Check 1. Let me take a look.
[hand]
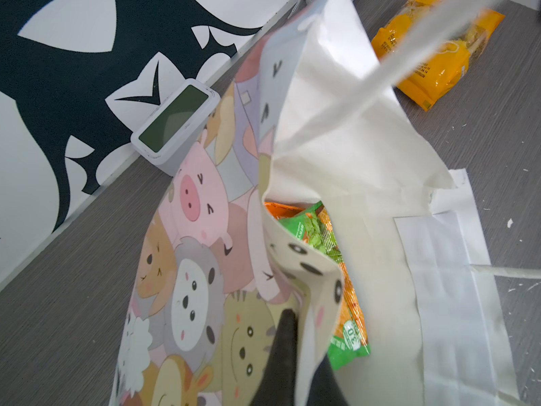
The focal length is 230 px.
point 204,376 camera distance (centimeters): 13.9
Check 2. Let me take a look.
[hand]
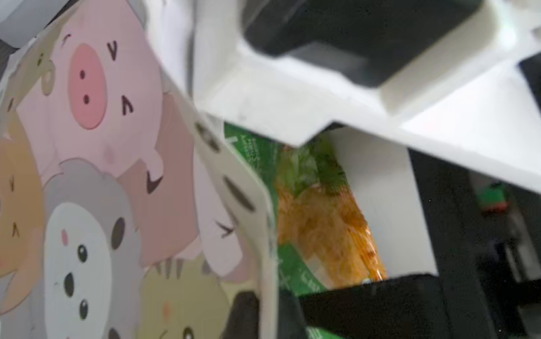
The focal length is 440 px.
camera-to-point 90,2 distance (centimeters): 16.6
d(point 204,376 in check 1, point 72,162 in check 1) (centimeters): 37.6
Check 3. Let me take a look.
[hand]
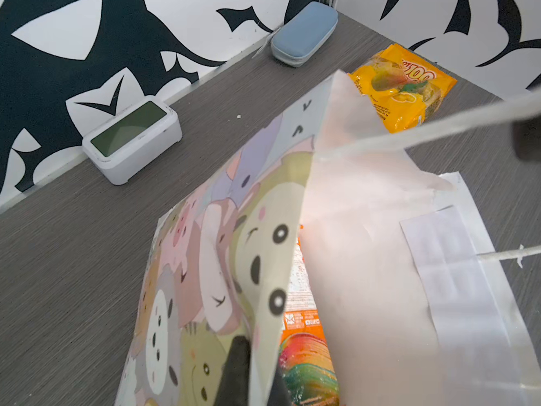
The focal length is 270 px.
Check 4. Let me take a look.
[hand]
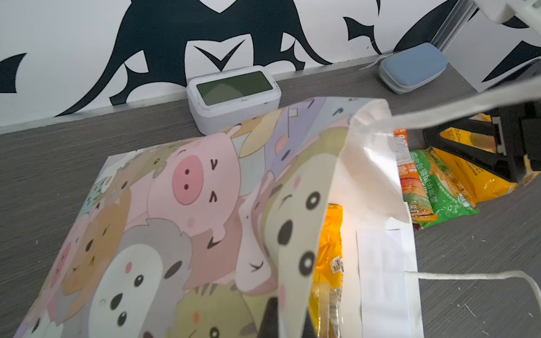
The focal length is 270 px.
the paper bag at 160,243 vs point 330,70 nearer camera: paper bag at 160,243
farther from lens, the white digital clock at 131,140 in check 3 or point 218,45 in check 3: point 218,45 in check 3
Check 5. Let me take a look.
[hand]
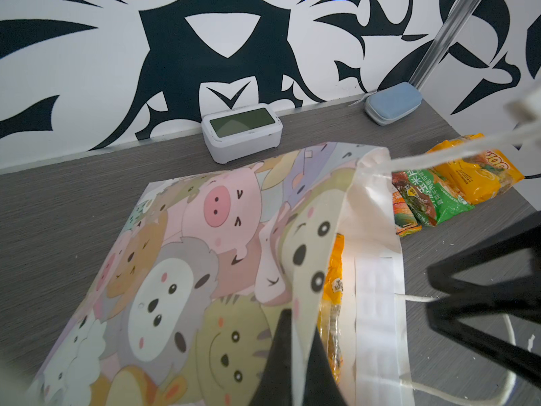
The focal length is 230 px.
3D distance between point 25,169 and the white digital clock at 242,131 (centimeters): 32.3
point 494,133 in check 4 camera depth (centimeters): 21.7
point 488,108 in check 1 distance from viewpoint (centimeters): 31.2
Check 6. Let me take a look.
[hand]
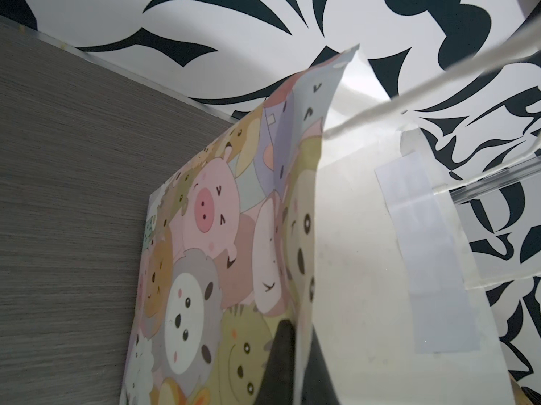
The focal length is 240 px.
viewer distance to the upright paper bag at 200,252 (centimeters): 15.4
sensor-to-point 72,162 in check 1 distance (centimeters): 37.2
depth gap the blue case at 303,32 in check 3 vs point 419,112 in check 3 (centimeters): 11.2
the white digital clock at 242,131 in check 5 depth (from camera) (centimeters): 39.9
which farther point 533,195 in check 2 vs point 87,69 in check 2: point 87,69 in check 2
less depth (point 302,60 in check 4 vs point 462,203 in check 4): point 462,203 in check 4
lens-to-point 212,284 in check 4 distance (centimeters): 11.8
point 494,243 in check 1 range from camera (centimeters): 26.4
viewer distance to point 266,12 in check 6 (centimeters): 31.7
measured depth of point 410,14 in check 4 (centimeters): 57.7
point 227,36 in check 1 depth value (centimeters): 42.9
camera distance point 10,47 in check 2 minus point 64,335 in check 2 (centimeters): 19.9
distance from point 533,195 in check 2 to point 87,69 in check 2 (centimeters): 14.9
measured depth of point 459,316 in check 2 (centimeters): 11.6
